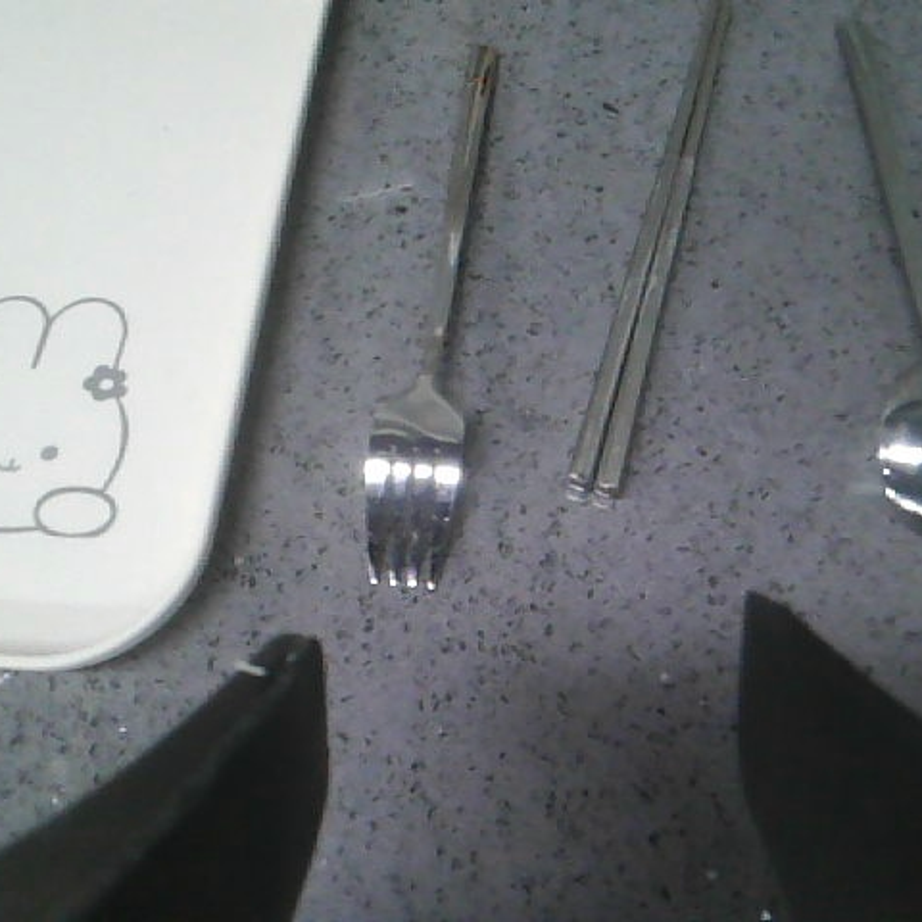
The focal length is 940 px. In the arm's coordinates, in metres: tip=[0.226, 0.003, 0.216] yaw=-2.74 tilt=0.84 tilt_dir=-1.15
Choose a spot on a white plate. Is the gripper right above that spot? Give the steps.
White plate: pixel (106, 145)
Where the gripper would land: (557, 805)
Gap right in the picture ≈ -0.134 m
Gap up in the picture ≈ 0.194 m
Picture right, in the arm's axes = (cos(yaw), sin(yaw)) = (cos(-2.74), sin(-2.74)) = (-0.920, -0.391)
Picture up, in the arm's axes = (-sin(yaw), cos(yaw)) = (0.391, -0.920)
Move = gap right × picture right + gap up × picture up = -0.134 × (-0.920, -0.391) + 0.194 × (0.391, -0.920) = (0.199, -0.126) m
Goal = tip + move = (0.226, 0.003) + (0.199, -0.126) = (0.425, -0.123) m
Distance to move = √(0.199² + (-0.126)²) = 0.236 m
Lined up (within 0.02 m)? 0.236 ≥ 0.02, so no
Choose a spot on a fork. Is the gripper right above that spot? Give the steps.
Fork: pixel (413, 461)
Where the gripper would land: (557, 805)
Gap right in the picture ≈ -0.034 m
Gap up in the picture ≈ 0.082 m
Picture right, in the arm's axes = (cos(yaw), sin(yaw)) = (cos(-2.74), sin(-2.74)) = (-0.920, -0.391)
Picture up, in the arm's axes = (-sin(yaw), cos(yaw)) = (0.391, -0.920)
Move = gap right × picture right + gap up × picture up = -0.034 × (-0.920, -0.391) + 0.082 × (0.391, -0.920) = (0.063, -0.062) m
Goal = tip + move = (0.226, 0.003) + (0.063, -0.062) = (0.289, -0.059) m
Distance to move = √(0.063² + (-0.062)²) = 0.088 m
Lined up (within 0.02 m)? 0.088 ≥ 0.02, so no
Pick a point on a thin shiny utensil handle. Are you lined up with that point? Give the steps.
Thin shiny utensil handle: pixel (481, 75)
Where the gripper would land: (557, 805)
Gap right in the picture ≈ -0.017 m
Gap up in the picture ≈ 0.223 m
Picture right, in the arm's axes = (cos(yaw), sin(yaw)) = (cos(-2.74), sin(-2.74)) = (-0.920, -0.391)
Picture up, in the arm's axes = (-sin(yaw), cos(yaw)) = (0.391, -0.920)
Move = gap right × picture right + gap up × picture up = -0.017 × (-0.920, -0.391) + 0.223 × (0.391, -0.920) = (0.103, -0.199) m
Goal = tip + move = (0.226, 0.003) + (0.103, -0.199) = (0.329, -0.196) m
Distance to move = √(0.103² + (-0.199)²) = 0.224 m
Lined up (within 0.02 m)? 0.224 ≥ 0.02, so no
